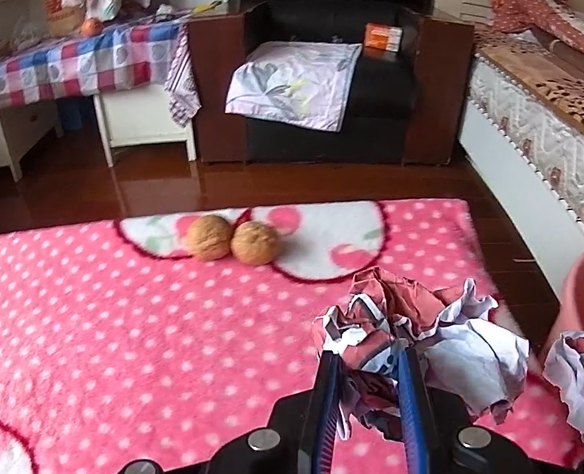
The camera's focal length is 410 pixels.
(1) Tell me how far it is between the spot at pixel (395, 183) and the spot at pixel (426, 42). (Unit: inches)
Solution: About 19.0 inches.
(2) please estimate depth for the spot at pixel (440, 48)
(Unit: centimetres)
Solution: About 113.8 centimetres.
